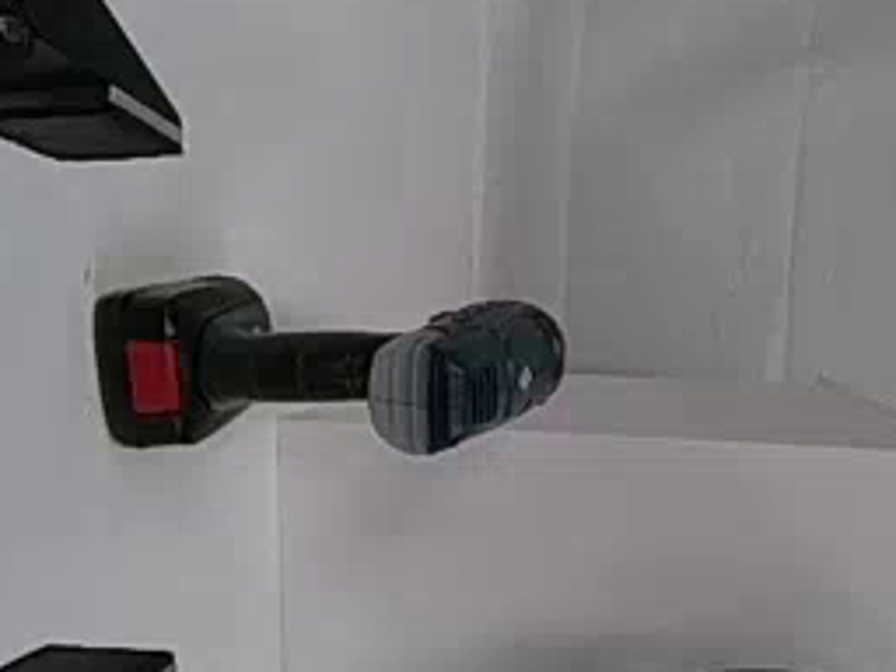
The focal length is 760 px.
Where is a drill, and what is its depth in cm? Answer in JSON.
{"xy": [449, 379], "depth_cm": 25.9}
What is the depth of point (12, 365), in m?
0.256
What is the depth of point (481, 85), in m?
0.963
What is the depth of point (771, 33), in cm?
92.9
